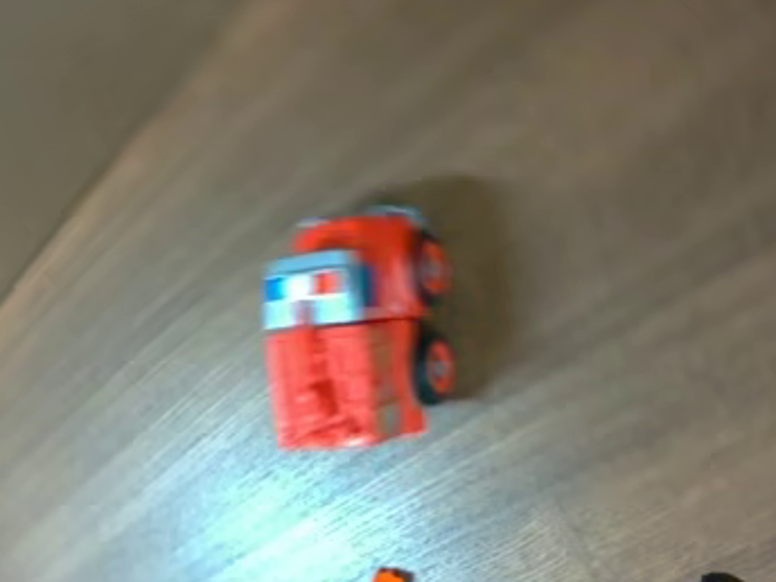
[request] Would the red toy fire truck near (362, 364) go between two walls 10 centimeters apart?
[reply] Yes.
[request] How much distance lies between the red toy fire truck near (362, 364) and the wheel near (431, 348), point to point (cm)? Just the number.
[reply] 4.8
